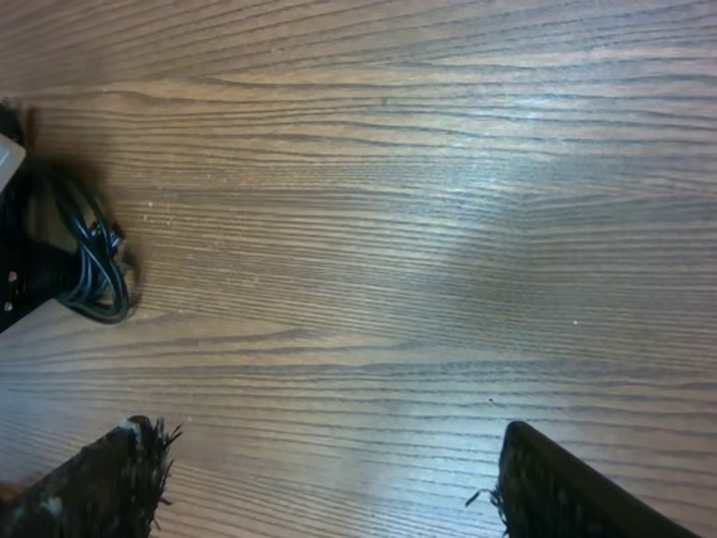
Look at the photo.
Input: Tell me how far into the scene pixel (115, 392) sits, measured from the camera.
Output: ~380 mm.
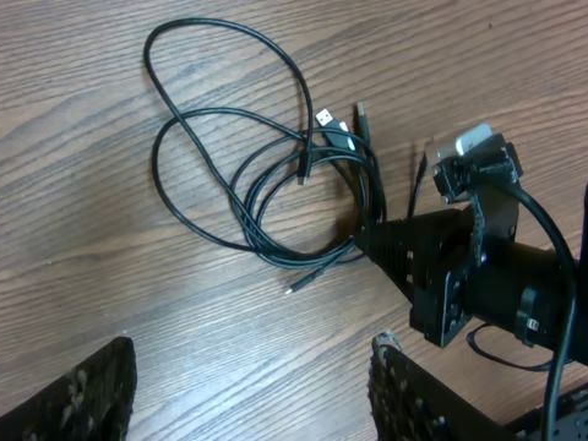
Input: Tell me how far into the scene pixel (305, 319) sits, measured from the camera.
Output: ~399 mm.
